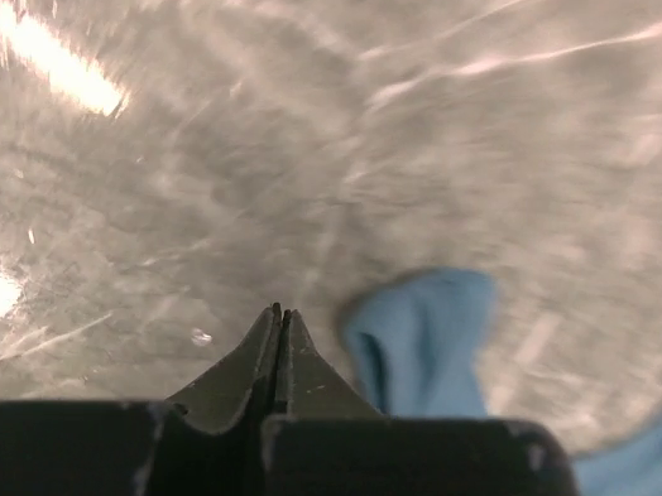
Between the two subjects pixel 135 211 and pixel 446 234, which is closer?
pixel 135 211

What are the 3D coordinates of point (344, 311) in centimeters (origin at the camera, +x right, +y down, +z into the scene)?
(0.5, 2.7, 20.7)

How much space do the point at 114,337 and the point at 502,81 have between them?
0.609 ft

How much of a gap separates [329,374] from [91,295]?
0.373 ft

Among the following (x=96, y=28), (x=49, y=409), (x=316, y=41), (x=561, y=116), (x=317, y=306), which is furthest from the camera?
(x=561, y=116)

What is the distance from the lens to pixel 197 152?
0.568 feet

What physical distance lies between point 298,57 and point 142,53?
0.05 m

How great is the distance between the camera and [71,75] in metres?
0.15

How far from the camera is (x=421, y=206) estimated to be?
0.21 metres

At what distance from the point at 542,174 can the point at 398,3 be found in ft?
0.33

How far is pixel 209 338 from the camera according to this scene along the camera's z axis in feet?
0.62

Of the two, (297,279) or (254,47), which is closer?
(254,47)

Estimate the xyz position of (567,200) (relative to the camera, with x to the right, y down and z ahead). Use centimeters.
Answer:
(11.1, -2.2, 23.8)

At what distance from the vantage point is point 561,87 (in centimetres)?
22.3

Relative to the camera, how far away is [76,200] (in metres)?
0.16

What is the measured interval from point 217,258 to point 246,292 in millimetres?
18

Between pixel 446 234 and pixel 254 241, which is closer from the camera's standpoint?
pixel 254 241

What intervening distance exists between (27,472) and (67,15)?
161 millimetres

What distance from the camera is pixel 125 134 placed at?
16.3cm

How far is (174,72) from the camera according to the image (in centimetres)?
16.5

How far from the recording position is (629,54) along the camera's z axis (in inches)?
9.19

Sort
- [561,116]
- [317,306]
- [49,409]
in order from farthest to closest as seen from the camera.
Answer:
[561,116] > [317,306] > [49,409]

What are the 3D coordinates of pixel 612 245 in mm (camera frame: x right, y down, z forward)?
(141, -1, 255)
